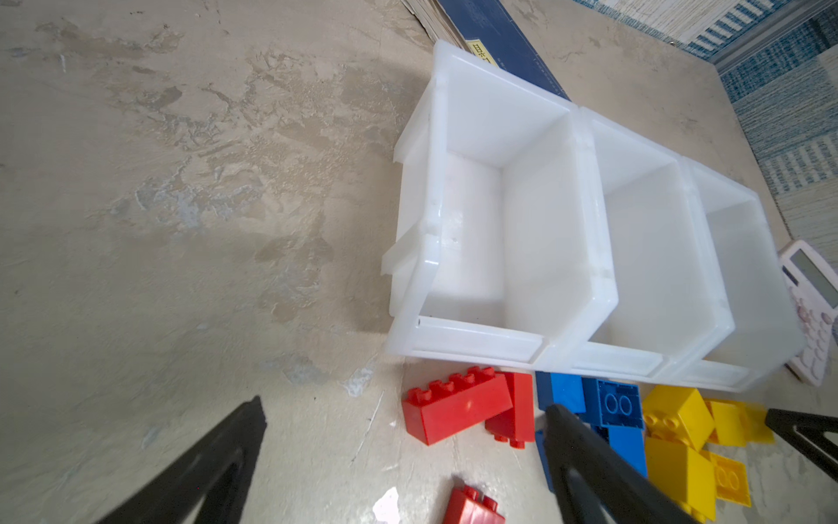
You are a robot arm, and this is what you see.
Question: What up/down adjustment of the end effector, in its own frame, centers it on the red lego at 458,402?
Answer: 2.6 inches down.

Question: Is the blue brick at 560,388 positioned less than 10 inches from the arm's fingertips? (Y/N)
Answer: Y.

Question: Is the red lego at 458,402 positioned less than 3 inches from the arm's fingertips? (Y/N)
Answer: N.

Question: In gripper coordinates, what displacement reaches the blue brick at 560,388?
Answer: 4.7 inches to the right, 3.9 inches down, 3.8 inches forward.

